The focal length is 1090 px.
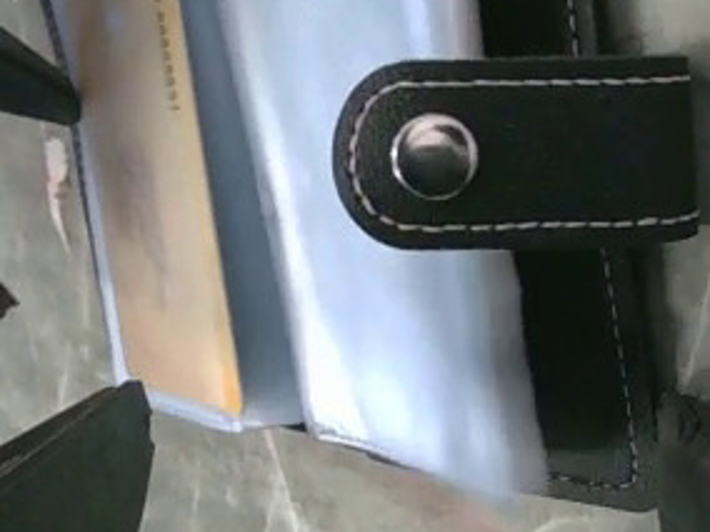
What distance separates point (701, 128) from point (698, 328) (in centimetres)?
2.7

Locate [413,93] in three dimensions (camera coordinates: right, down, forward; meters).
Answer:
(0.007, -0.020, 0.124)

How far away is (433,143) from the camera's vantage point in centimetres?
12.4

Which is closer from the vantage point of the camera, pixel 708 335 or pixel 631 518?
pixel 708 335

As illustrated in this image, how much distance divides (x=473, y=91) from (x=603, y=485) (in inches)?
2.52

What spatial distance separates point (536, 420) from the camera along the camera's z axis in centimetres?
15.5

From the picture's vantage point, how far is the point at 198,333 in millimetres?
207

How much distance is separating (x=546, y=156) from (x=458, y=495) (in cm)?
8.8

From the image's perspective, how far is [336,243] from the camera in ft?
0.572

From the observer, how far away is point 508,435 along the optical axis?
153 millimetres

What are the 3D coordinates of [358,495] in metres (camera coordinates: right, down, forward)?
(0.001, 0.046, 0.219)

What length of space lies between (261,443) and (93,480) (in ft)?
0.389

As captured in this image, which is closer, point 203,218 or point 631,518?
point 631,518

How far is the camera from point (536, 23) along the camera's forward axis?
14.0cm

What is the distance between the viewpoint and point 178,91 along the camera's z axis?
0.639 feet

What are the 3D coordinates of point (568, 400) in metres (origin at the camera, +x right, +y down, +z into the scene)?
(0.031, 0.019, 0.152)

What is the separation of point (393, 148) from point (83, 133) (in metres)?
0.128

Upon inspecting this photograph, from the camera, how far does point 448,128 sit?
12.4cm

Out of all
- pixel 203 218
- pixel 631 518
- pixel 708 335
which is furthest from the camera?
pixel 203 218

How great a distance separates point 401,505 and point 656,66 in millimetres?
113

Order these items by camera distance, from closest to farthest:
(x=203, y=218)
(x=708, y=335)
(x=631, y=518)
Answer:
(x=708, y=335)
(x=631, y=518)
(x=203, y=218)

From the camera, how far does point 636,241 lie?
0.126 metres
